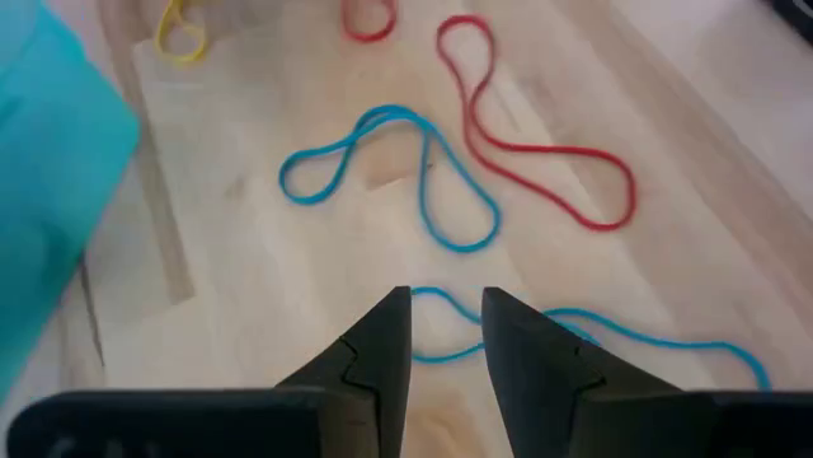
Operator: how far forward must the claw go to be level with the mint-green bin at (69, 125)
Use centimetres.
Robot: 7.4 centimeters
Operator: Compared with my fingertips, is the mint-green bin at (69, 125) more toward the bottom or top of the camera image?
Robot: top
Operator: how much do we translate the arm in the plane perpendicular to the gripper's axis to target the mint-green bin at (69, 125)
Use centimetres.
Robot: 15.0 centimeters left / 4.0 centimeters up
